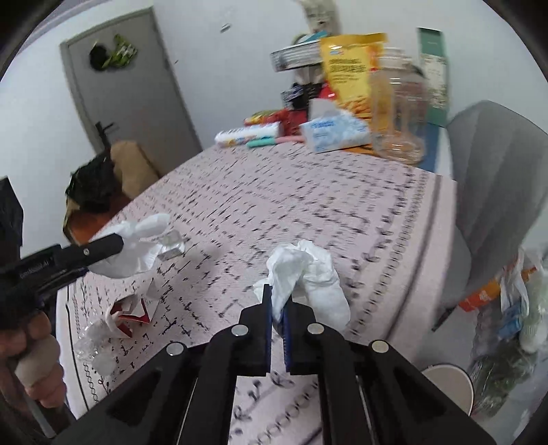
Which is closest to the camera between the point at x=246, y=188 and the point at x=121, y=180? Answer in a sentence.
The point at x=246, y=188 is the nearer one.
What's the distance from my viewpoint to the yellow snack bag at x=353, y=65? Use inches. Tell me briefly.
Approximately 15.2 inches.
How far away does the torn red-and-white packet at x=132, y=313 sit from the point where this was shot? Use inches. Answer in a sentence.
I'd estimate 8.6 inches.
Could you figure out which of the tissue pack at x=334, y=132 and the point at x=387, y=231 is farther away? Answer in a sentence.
The tissue pack at x=334, y=132 is the farther one.
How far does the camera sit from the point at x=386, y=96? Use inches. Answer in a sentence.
It's roughly 10.8 inches from the lens.
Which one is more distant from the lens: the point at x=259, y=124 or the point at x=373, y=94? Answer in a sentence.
The point at x=259, y=124 is the farther one.
